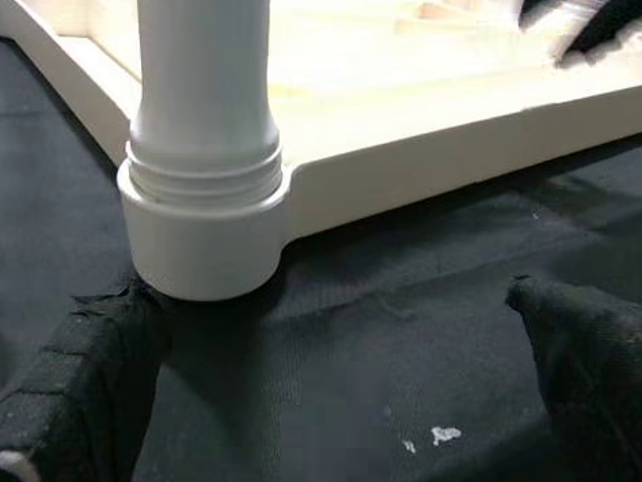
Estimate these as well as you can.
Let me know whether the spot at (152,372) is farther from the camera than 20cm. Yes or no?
No

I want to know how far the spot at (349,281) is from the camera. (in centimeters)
The spot at (349,281) lies at roughly 19.7cm from the camera.

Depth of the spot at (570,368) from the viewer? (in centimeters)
The distance from the camera to the spot at (570,368) is 8.4cm.

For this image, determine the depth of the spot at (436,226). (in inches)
The spot at (436,226) is at a depth of 9.2in.

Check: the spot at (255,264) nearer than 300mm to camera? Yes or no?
Yes

